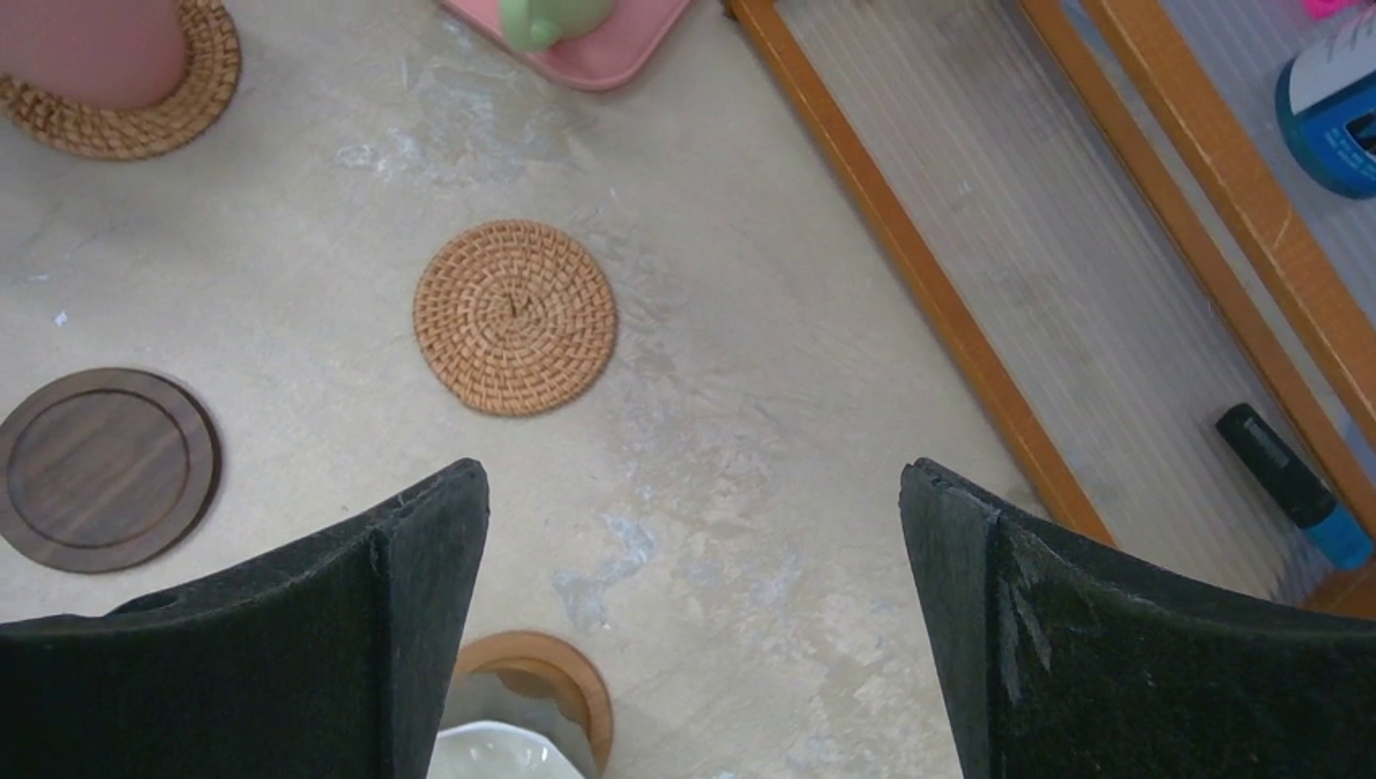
the tan coaster @ (513, 292) grasp width ... 9.6cm
depth of the pink tray ... 37.6cm
the pink cup @ (98, 49) depth value ... 28.4cm
the tan coaster @ (513, 292) distance from lens ... 35.0cm
